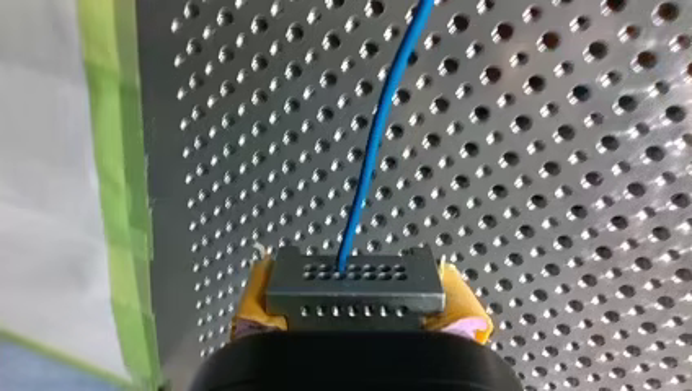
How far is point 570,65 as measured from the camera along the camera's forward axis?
0.222 metres

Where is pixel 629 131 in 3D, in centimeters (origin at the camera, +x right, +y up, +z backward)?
(12.9, 3.6, -22.7)

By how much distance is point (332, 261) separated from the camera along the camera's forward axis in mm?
124

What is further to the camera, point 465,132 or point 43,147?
point 43,147

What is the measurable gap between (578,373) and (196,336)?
29.8 centimetres

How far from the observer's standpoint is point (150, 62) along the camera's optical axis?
291 millimetres

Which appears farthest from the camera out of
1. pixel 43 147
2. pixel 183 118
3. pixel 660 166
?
pixel 43 147

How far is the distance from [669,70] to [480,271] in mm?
141

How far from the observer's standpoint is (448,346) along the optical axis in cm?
8.0

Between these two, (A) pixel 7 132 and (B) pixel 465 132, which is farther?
(A) pixel 7 132

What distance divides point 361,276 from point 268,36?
18.3cm

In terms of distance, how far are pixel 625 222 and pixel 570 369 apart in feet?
0.365

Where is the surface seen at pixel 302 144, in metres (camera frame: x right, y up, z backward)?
(-0.027, 0.038, -0.287)

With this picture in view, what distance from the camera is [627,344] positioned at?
11.34 inches

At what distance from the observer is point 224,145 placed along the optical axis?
0.306m

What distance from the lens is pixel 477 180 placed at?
264 mm

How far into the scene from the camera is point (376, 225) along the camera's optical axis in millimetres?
301

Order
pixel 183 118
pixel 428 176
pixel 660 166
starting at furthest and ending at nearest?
pixel 183 118
pixel 428 176
pixel 660 166

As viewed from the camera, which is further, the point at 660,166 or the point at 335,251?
the point at 335,251

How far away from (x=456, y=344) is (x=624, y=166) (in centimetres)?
20.0

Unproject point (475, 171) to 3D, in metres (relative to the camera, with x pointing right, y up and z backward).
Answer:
(0.068, 0.020, -0.262)

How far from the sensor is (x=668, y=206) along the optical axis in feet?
0.785

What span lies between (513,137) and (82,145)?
0.291 meters
